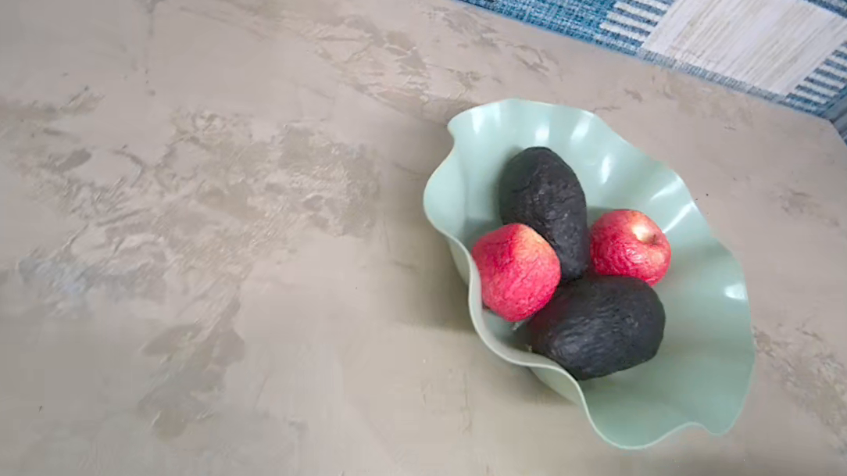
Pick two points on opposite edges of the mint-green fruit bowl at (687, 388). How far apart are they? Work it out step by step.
Physical span ≈ 21.6 cm
Edges: (448, 155), (747, 391)
Span in the image = √((747 - 448)² + (391 - 155)²) = 381 px
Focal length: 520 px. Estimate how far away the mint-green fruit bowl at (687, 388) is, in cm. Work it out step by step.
Distance = focal length · physical span / span in the image = 520 · 21.6 / 381 = 29.5 cm
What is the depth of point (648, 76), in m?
0.61
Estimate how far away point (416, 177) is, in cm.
39.4
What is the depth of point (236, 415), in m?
0.26
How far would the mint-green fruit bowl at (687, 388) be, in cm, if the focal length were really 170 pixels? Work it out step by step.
Distance = focal length · physical span / span in the image = 170 · 21.6 / 381 = 9.6 cm
